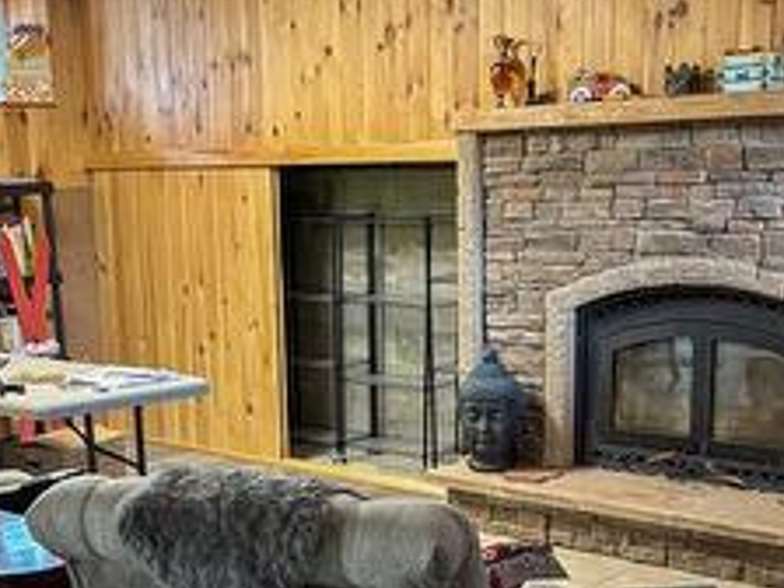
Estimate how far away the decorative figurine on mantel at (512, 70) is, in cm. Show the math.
Edges: (505, 34), (511, 105)
Real size ≈ 27.7 cm
Size in the image = √((511 − 505)² + (105 − 34)²) = 71 px
Focal length ≈ 1300 px
Distance from the camera = focal length × real size / size in the image = 1300 × 27.7 / 71 = 507.2 cm
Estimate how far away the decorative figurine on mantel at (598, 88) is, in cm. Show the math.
Edges: (567, 90), (638, 90)
Real size ≈ 26.3 cm
Size in the image = 638 − 567 = 71 px
Distance from the camera = focal length × real size / size in the image = 1300 × 26.3 / 71 = 481.5 cm
